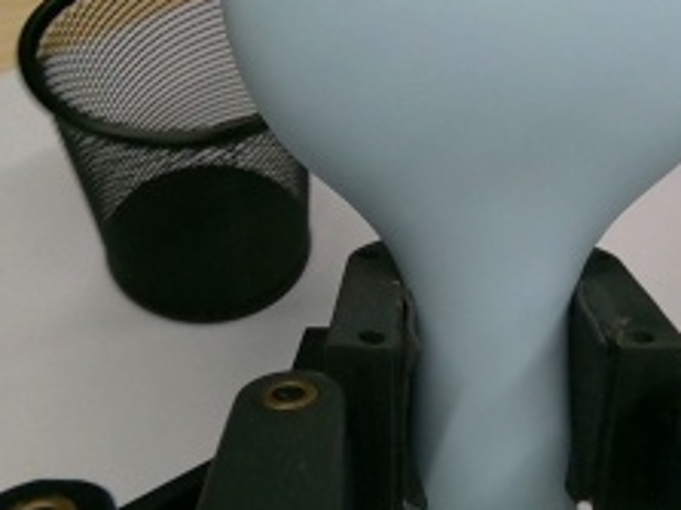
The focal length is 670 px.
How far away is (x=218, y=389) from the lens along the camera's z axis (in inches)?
9.93

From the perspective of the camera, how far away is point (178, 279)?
0.251m

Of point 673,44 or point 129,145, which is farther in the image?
point 129,145

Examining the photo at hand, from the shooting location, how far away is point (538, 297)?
80 mm

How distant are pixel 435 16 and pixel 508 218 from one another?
0.024 metres

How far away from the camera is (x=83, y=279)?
0.281 metres

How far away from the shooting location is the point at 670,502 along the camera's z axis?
7.2 centimetres

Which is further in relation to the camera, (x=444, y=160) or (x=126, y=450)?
(x=126, y=450)

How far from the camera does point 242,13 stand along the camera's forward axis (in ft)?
0.266

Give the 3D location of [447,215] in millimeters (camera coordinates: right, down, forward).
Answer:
(13, -5, 79)

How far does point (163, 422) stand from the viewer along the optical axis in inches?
9.57

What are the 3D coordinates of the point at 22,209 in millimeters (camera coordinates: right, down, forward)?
(-132, -19, 303)

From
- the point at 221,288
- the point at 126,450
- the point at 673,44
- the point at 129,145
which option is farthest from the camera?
the point at 221,288

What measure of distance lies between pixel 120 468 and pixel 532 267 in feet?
0.640

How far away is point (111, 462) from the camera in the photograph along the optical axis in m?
0.234

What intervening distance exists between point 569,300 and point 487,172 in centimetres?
2.2

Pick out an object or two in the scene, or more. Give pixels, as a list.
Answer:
- black mesh cup (172,145)
